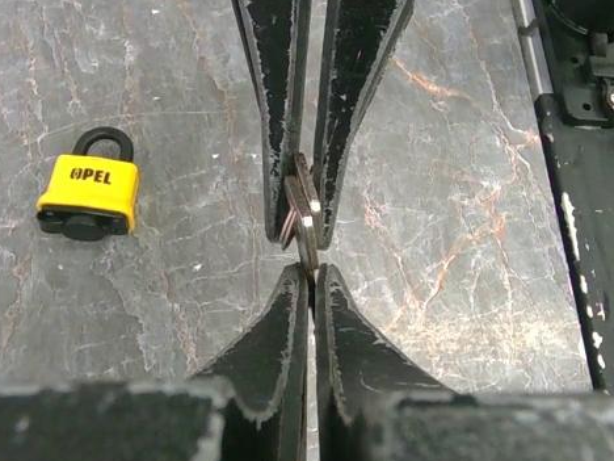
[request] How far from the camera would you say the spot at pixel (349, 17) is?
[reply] 11.1 centimeters.
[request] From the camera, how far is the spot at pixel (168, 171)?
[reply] 34.7 centimeters.
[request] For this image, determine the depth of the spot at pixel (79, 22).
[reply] 38.3 centimeters.
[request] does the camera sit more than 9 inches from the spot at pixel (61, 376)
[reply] Yes.
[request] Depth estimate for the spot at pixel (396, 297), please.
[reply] 33.0 centimeters.
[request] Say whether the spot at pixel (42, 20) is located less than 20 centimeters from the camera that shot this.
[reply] No.
